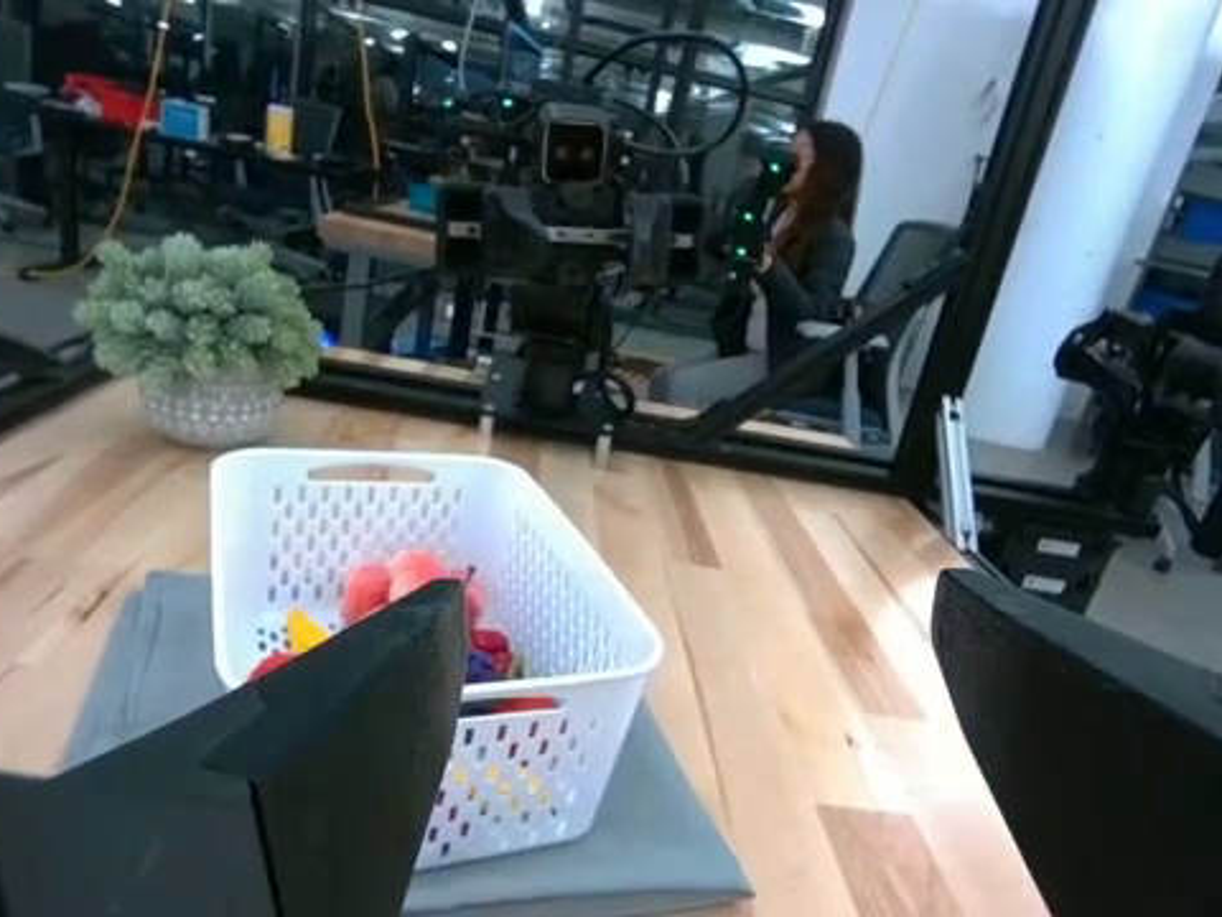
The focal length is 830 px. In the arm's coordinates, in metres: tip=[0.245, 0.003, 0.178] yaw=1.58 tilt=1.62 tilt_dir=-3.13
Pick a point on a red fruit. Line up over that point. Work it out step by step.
Red fruit: pixel (367, 587)
Going straight down, the gripper lands: below the image
Offset right in the image ≈ -0.105 m
Offset up in the image ≈ 0.261 m
Image right, in the arm's axes = (cos(yaw), sin(yaw)) = (cos(1.58), sin(1.58)) = (-0.009, 1.000)
Image up, in the arm's axes = (-sin(yaw), cos(yaw)) = (-1.000, -0.009)
Move = offset right × image right + offset up × image up = -0.105 × (-0.009, 1.000) + 0.261 × (-1.000, -0.009) = (-0.260, -0.107) m
Target = tip + move = (0.245, 0.003) + (-0.260, -0.107) = (-0.015, -0.104) m
Distance to move = √((-0.260)² + (-0.107)²) = 0.281 m
Lined up before moving (within 0.02 m)? 0.281 ≥ 0.02, so no
